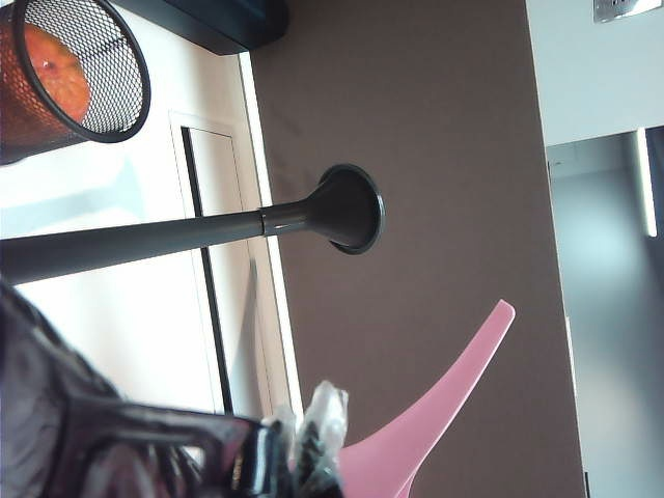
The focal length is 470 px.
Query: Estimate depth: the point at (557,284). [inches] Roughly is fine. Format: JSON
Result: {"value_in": 20}
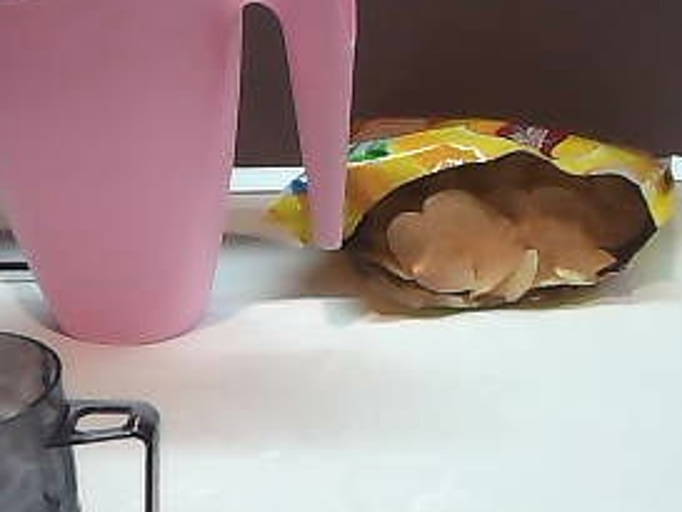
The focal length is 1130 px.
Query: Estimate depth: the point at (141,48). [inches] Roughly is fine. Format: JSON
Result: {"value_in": 20}
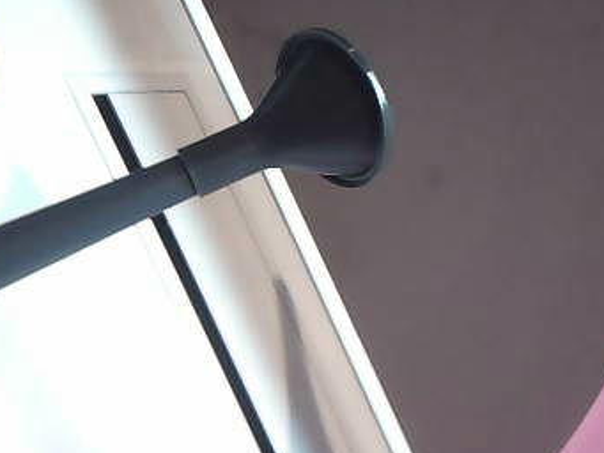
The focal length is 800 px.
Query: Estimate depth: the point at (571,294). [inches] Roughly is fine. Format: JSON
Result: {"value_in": 20}
